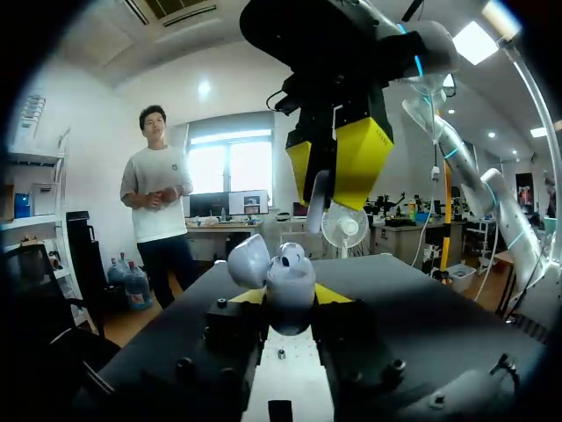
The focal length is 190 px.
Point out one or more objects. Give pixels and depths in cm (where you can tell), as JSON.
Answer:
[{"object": "seated earbud", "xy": [292, 257]}, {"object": "loose earbud", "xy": [321, 190], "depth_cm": 8.5}, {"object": "lavender earbud case", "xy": [285, 280]}]

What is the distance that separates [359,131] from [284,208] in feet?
9.126

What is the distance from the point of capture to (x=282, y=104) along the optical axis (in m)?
0.147

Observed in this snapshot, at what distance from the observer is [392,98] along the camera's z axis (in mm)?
2248

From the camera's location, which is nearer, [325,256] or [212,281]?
[212,281]

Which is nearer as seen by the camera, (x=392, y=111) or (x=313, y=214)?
(x=313, y=214)

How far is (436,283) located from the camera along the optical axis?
34.5 centimetres

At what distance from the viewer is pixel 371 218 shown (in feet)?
5.929

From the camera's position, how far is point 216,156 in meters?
2.901

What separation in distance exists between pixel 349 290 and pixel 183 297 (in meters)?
0.404

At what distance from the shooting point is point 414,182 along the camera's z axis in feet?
8.542

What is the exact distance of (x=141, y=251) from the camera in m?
0.849

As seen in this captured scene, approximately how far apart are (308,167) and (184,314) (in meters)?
0.377

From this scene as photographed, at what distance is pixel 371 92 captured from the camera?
7.1cm

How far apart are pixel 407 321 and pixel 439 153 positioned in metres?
3.681

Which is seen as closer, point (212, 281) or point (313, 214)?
point (313, 214)

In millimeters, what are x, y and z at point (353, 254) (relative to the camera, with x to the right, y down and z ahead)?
(703, 431, 1913)

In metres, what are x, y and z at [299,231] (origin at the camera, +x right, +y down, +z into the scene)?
(0.142, 0.221, 2.466)
